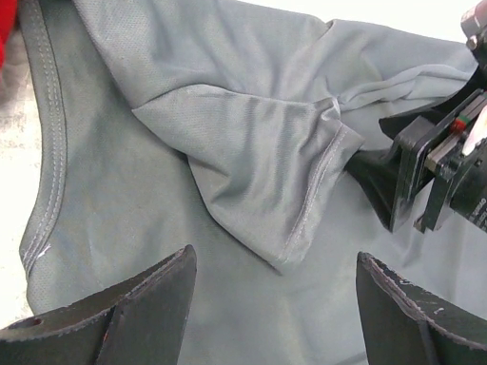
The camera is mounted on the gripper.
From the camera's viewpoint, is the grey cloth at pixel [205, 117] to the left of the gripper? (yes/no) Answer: yes
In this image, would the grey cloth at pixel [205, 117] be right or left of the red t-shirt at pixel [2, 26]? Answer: right
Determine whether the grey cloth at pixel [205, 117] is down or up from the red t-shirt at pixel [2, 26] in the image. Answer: down
